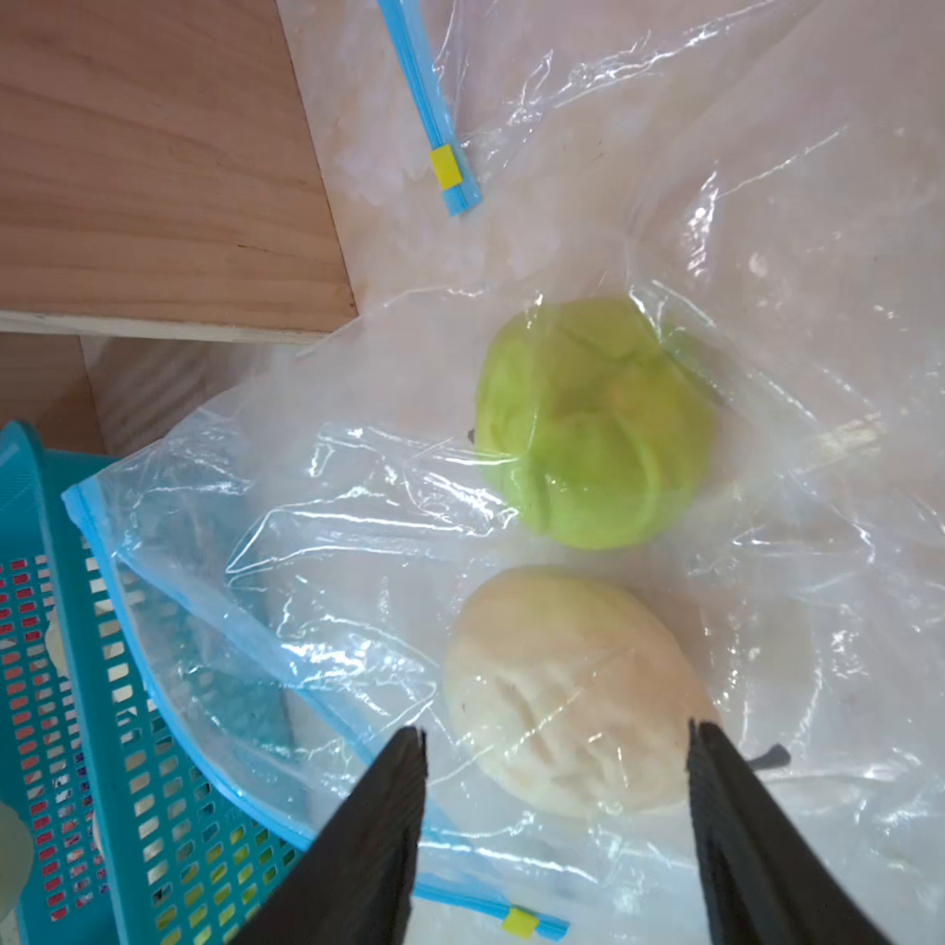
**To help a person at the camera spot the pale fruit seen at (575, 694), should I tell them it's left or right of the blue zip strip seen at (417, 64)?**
right

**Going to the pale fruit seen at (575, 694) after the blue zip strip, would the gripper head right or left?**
right

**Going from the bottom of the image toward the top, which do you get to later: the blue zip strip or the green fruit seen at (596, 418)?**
the blue zip strip

